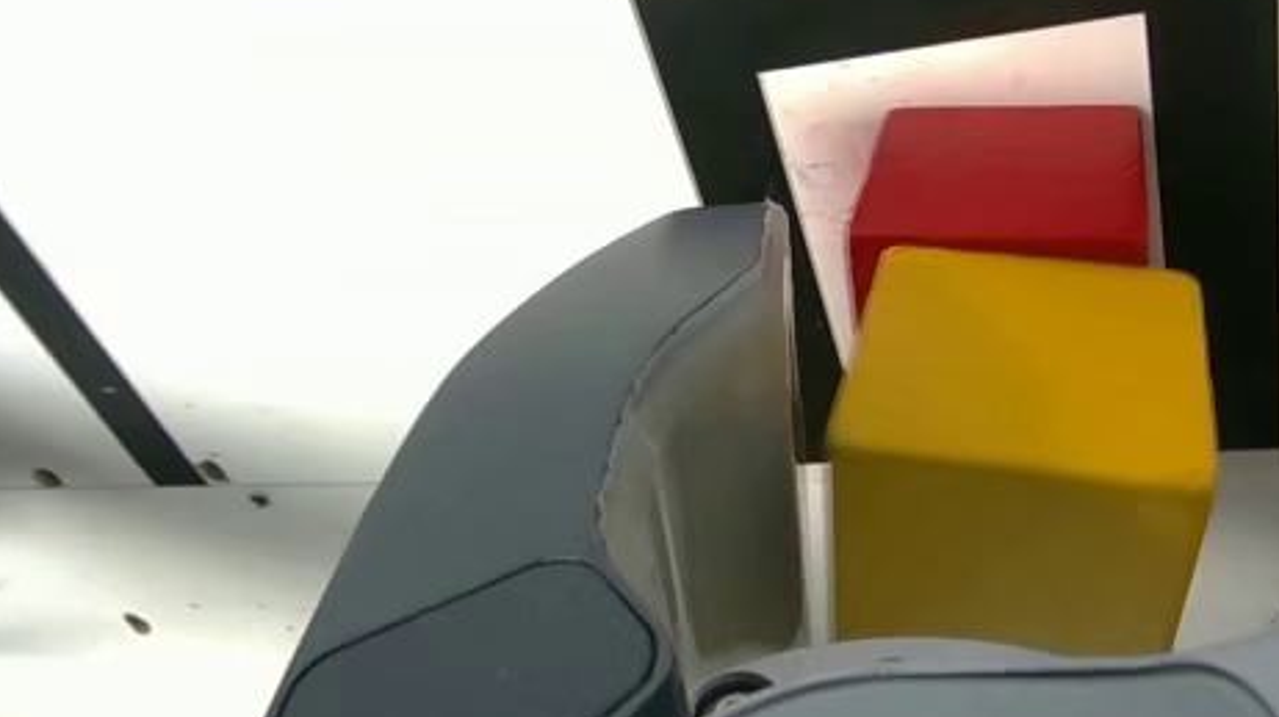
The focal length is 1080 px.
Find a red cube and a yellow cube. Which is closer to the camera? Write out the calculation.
Red cube: pixel (998, 175), depth ≈ 15.6 cm
Yellow cube: pixel (1025, 455), depth ≈ 11.4 cm
Comparison: 11.4 < 15.6
Answer: yellow cube
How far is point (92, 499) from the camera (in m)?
0.310
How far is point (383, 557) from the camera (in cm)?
7.8
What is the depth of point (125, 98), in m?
0.217
